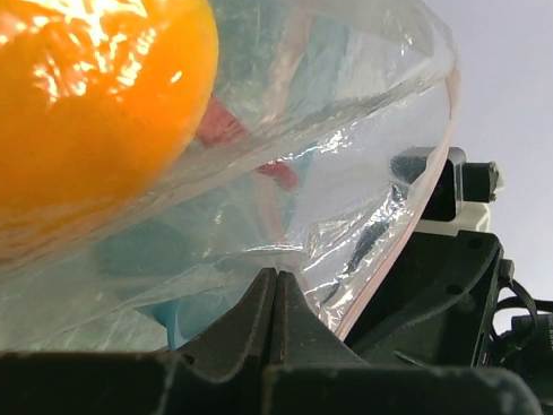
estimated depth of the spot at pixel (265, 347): 8.4cm.
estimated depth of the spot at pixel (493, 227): 72.2cm.
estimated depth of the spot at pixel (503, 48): 74.2cm.
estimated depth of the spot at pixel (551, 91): 72.1cm.
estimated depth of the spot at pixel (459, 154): 26.8cm.
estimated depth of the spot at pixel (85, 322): 31.2cm.
